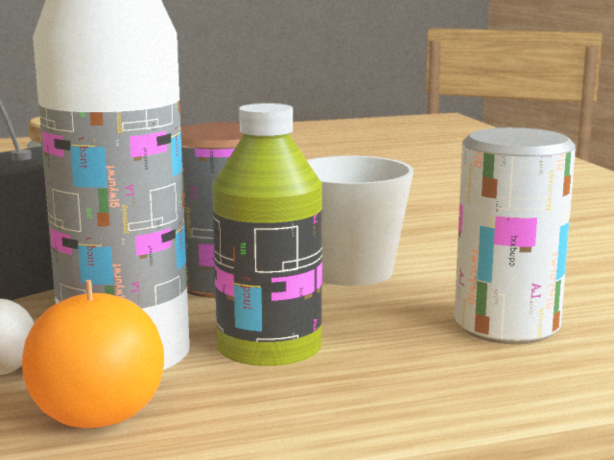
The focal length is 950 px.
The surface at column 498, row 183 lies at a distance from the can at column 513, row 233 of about 31 millimetres.
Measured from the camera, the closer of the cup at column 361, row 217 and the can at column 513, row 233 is the can.
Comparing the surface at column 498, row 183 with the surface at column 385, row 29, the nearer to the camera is the surface at column 498, row 183.
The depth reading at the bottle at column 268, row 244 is 525 millimetres.
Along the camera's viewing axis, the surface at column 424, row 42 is 4028 millimetres out.
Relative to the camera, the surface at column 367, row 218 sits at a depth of 652 millimetres.
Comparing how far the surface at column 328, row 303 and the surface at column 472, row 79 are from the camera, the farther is the surface at column 472, row 79.
